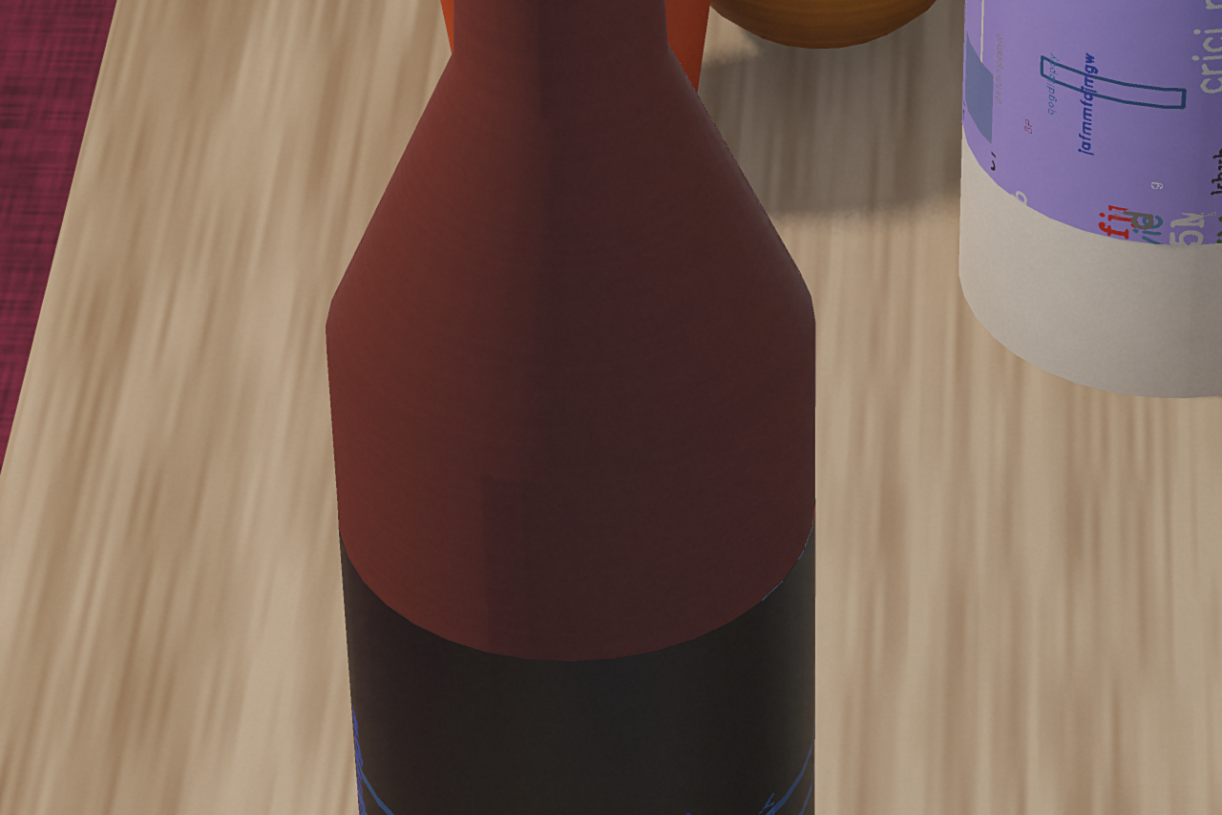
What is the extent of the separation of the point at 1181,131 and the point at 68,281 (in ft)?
0.81

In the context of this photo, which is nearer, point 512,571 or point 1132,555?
point 512,571

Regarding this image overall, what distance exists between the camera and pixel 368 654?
83.5 cm

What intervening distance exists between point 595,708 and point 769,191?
0.35 metres

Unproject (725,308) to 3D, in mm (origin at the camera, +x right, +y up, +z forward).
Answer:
(17, 15, 791)

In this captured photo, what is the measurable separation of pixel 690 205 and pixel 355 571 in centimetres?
8.8

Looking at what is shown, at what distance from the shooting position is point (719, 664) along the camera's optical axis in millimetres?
820

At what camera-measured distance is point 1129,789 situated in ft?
3.29

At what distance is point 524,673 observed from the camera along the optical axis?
81.3 cm

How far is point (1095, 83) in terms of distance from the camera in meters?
1.05

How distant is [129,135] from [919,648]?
24.3cm

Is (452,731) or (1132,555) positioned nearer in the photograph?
(452,731)

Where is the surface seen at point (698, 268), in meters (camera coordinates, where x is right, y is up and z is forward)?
(0.013, 0.021, 0.787)

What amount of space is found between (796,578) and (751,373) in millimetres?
47

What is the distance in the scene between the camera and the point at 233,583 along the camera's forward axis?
105.5cm

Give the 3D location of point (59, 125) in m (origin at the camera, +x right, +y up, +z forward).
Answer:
(-0.234, 0.120, 2.239)

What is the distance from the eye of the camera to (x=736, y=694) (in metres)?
0.83

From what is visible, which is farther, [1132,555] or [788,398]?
[1132,555]

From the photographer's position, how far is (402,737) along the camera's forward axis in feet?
2.75

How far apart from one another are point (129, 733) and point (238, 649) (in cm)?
3.1

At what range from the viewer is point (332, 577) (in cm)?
105.6
